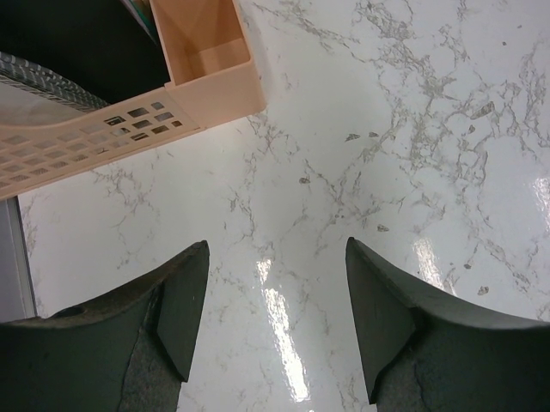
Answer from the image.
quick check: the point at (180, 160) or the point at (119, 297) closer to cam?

The point at (119, 297).

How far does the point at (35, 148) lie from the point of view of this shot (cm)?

~27.5 cm.

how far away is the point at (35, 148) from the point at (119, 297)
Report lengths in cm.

~25.9 cm.

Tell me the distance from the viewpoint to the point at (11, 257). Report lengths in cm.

~37.6 cm.

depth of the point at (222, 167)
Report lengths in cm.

~33.1 cm.

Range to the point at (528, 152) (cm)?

~31.0 cm.

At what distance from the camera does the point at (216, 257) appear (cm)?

~32.2 cm.

